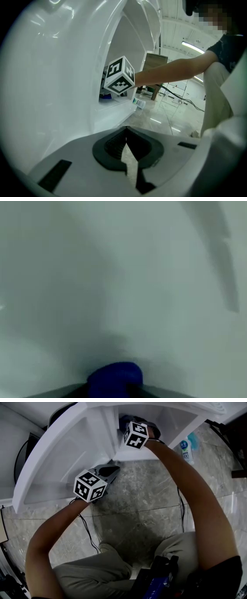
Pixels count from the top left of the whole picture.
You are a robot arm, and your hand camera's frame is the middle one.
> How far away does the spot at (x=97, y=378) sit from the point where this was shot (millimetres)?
About 89 mm from the camera.
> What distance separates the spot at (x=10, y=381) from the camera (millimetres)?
Looks like 61 mm.
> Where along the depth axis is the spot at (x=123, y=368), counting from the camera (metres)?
Maybe 0.095 m.
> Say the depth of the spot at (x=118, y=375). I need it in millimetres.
Around 91 mm.
